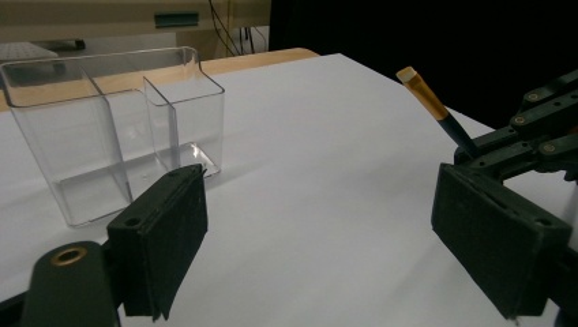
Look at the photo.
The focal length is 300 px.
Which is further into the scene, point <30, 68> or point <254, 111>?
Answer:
point <254, 111>
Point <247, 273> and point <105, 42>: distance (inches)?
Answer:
88.4
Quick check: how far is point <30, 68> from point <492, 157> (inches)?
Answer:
11.8
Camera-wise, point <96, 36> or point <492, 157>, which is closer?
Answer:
point <492, 157>
